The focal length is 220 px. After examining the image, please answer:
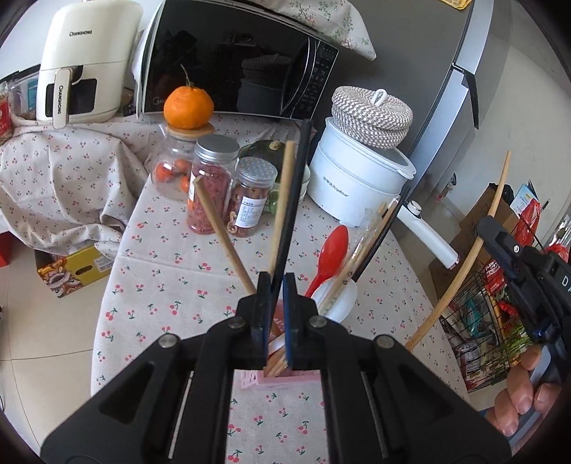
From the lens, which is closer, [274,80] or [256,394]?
[256,394]

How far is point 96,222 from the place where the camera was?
1.339 ft

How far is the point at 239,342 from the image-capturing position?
0.071 m

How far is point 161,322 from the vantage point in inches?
8.54

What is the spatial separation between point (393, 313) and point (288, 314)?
349 millimetres

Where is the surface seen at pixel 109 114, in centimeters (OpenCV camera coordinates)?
(-36.8, -24.3, 33.4)

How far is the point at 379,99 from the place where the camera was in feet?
1.155

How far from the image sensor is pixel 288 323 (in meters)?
0.079

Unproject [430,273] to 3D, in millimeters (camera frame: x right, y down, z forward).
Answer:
(878, 281, 1002)

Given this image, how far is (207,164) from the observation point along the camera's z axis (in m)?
0.252

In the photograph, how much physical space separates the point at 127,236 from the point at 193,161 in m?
0.155

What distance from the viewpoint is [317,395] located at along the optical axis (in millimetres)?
205

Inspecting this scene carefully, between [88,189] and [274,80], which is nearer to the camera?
[88,189]

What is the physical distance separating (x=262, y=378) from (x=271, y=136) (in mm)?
591

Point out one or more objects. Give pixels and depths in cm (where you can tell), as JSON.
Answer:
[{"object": "black chopstick", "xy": [296, 193]}, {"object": "pink holder", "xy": [286, 378], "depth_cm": 13.4}, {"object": "red spoon", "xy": [330, 255], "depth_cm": 16.8}, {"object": "white spoon", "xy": [343, 300]}]

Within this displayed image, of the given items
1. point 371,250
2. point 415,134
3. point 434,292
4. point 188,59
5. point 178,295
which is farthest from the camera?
point 434,292

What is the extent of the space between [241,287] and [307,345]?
232 mm

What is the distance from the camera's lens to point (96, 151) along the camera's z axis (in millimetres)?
307
